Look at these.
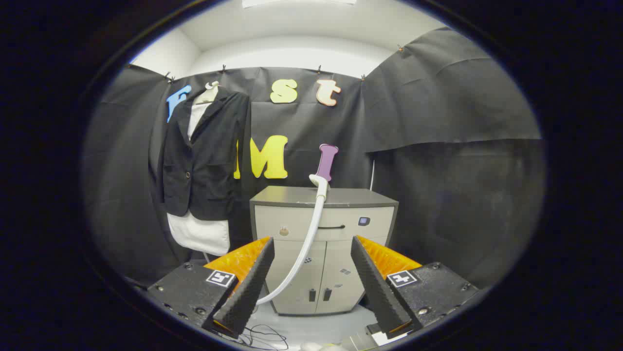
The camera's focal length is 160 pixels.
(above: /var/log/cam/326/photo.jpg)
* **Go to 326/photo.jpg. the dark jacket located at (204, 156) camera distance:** 48.7 centimeters
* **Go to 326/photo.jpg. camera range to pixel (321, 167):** 105.3 centimeters
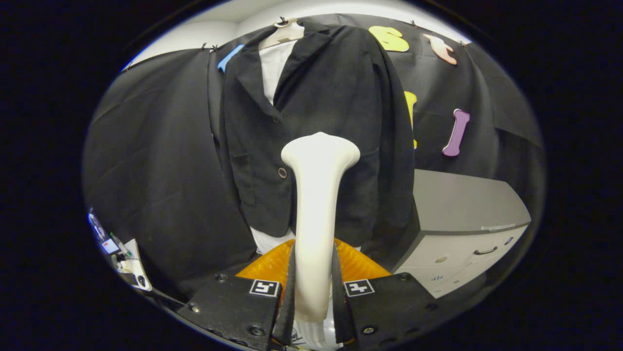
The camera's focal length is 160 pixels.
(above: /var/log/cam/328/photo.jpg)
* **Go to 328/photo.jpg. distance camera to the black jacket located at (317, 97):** 25.0 centimeters
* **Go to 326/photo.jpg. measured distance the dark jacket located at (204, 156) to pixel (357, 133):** 94.9 centimeters
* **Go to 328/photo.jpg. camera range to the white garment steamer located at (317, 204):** 12.7 centimeters
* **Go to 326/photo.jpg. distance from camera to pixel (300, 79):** 98.0 centimeters
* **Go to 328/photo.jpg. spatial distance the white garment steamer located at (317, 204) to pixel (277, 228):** 26.8 centimeters
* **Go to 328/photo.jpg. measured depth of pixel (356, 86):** 22.8 centimeters
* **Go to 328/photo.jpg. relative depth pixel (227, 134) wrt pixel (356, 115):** 10.4 centimeters
